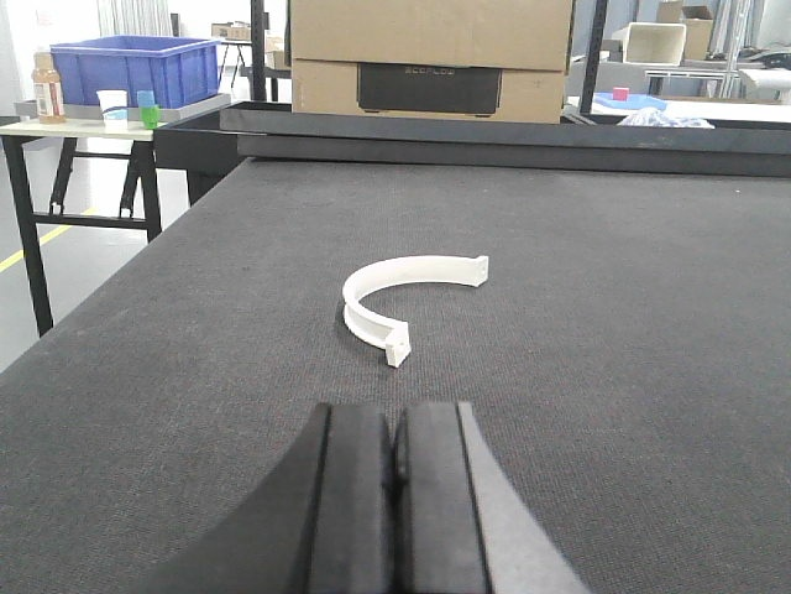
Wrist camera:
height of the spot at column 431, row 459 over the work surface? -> around 6.6 in
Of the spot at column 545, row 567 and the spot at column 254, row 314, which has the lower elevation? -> the spot at column 254, row 314
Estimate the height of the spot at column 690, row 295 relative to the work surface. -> around 0.0 in
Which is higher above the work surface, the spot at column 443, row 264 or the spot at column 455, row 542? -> the spot at column 455, row 542
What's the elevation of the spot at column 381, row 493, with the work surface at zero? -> around 6.6 in
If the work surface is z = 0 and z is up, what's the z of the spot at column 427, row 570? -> around 6.6 in
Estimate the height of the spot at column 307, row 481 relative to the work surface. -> around 6.6 in
